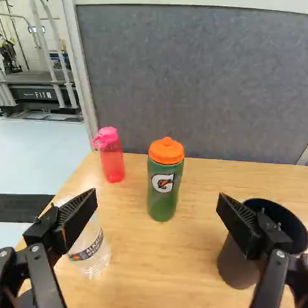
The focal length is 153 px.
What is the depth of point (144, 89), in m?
0.51
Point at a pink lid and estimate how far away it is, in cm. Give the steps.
Pixel: (108, 135)
Endpoints: (92, 143), (116, 129)
Size in pixels = sqrt((116 - 92)^2 + (143 - 129)^2) = 28 px
True size ≈ 7.2 cm
Depth = focal length * true size / size in pixels = 153 * 7.2 / 28 = 39.3 cm
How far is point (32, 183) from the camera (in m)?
1.42
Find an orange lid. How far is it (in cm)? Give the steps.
Pixel: (166, 152)
Endpoints: (148, 150), (183, 150)
Size in pixels = 183 - 148 = 35 px
True size ≈ 6.5 cm
Depth = focal length * true size / size in pixels = 153 * 6.5 / 35 = 28.4 cm
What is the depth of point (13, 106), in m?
2.41
